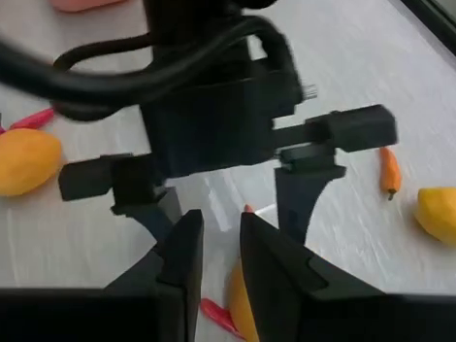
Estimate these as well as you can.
<question>To push the carrot at [390, 168] off the nearer of the photo's left and right edges, which side of it do I poke, right or left?</question>
<answer>left</answer>
<question>For someone standing in front of the camera and facing it, is the carrot at [390, 168] to their left or right?</question>
<answer>left</answer>
